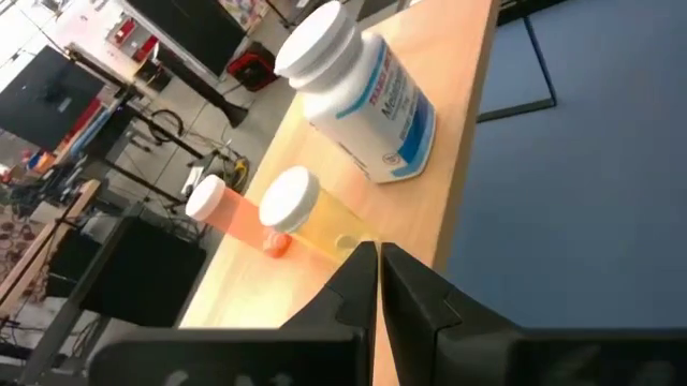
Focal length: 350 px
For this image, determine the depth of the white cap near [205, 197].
Maybe 189 mm.

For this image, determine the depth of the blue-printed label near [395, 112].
Maybe 165 mm.

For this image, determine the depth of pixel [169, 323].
Maybe 2307 mm.

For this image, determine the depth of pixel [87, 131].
Maybe 2679 mm.

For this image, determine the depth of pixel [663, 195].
Maybe 234 mm.

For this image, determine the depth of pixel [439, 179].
Maybe 173 mm.

